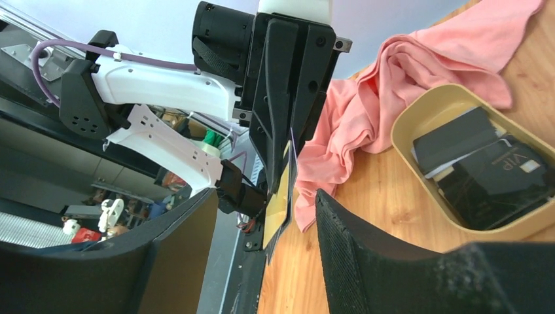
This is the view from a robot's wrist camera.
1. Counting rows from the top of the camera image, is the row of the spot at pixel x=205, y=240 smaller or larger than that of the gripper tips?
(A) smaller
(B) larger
(B) larger
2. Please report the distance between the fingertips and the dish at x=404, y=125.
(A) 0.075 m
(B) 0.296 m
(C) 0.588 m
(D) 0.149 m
(B) 0.296 m
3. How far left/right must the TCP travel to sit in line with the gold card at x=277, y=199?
right: 0.008 m
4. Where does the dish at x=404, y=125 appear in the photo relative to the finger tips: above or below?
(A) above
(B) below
(A) above
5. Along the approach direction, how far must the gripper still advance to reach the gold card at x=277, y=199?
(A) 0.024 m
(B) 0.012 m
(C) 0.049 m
(A) 0.024 m
